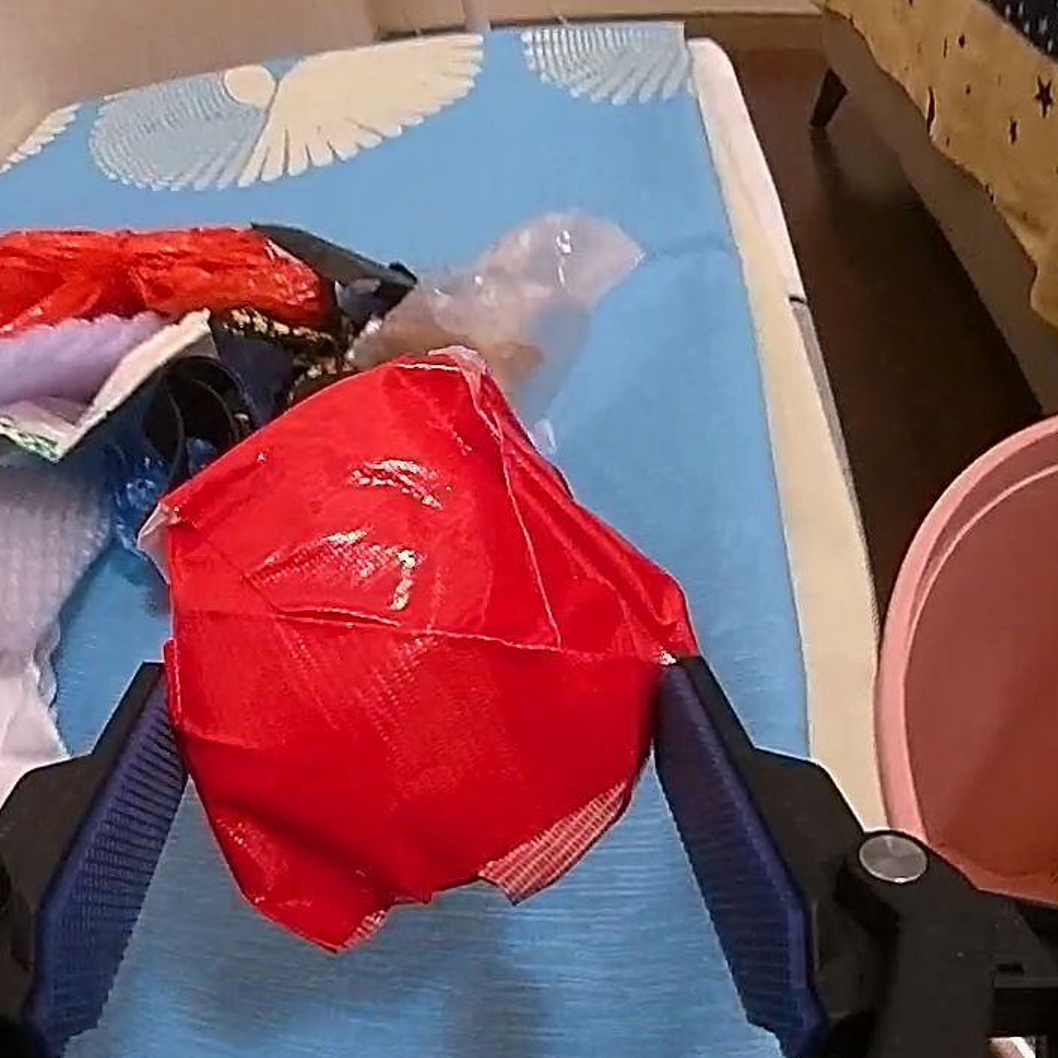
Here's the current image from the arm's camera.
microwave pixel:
no microwave visible
grip width for the red plastic wad at [403, 645]:
6.4 cm
